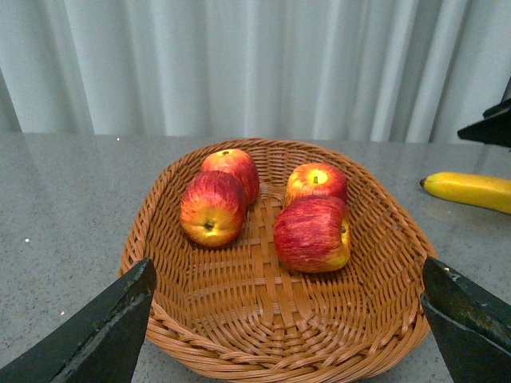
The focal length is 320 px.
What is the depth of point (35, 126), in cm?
65.5
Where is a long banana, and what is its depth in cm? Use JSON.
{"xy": [487, 191], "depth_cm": 41.1}
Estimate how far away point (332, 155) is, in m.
0.405
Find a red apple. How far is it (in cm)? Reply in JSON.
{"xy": [236, 163], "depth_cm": 35.4}
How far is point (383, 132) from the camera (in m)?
0.643
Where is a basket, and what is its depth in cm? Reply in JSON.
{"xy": [240, 318], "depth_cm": 24.8}
